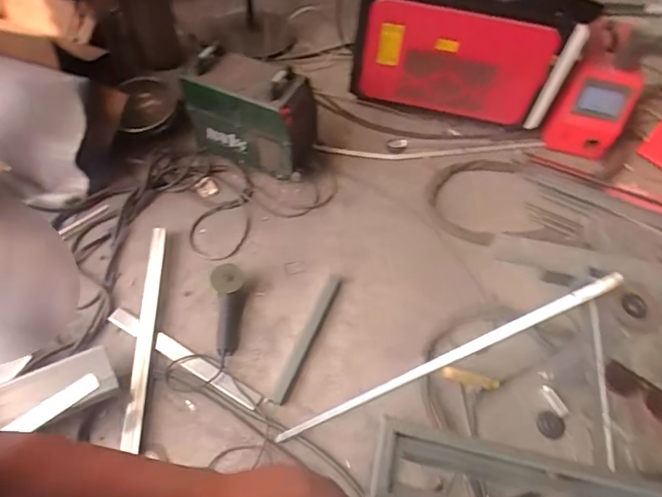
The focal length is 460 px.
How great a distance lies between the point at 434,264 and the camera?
183.9cm

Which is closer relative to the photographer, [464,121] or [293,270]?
[293,270]

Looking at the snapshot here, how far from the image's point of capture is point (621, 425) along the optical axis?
0.783m

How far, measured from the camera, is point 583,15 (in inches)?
70.54

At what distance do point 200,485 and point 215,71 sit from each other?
5.917 ft

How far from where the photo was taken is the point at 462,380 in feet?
4.958

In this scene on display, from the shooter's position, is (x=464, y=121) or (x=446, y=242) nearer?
(x=446, y=242)

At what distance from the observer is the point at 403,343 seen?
160.2cm

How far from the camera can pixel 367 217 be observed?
2.017 m

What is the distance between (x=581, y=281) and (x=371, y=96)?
5.390ft

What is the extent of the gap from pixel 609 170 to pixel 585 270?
1.659 m

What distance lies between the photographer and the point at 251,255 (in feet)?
5.833

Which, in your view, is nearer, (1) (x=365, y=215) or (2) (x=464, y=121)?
(1) (x=365, y=215)

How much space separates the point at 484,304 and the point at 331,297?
56.5cm

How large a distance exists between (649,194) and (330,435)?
1.908 m

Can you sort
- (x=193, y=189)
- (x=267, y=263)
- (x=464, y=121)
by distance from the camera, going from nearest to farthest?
(x=267, y=263) < (x=193, y=189) < (x=464, y=121)

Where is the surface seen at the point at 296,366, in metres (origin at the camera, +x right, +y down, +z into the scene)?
(-0.116, 0.397, 1.527)

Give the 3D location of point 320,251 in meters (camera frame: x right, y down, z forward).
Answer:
(-0.044, 0.013, 1.871)

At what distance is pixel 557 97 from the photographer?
6.968 ft

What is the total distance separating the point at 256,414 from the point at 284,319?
1.101 feet

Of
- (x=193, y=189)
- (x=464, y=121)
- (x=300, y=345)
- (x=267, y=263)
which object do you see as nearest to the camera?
(x=300, y=345)

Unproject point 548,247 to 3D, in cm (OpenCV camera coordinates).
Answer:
(44.7, -0.1, 93.7)

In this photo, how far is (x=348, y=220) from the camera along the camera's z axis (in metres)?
2.000
